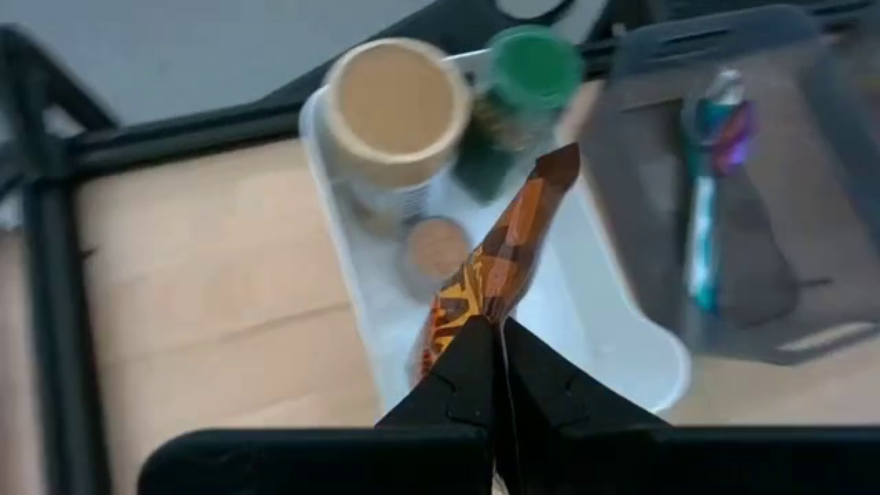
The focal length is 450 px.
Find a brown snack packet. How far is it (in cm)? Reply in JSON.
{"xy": [484, 290], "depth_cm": 10.6}
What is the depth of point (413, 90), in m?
0.181
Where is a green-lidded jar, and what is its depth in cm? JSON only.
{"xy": [527, 88], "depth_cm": 19.3}
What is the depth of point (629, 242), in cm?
30.2
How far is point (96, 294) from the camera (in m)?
0.251
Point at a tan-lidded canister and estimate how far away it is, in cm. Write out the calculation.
Pixel: (399, 91)
Opposite edges: (337, 156), (470, 95)
Size in pixels = sqrt((470 - 337)^2 + (156 - 95)^2) = 146 px
Actual size ≈ 6.0 cm
Depth = focal length * actual size / size in pixels = 450 * 6.0 / 146 = 18.5 cm
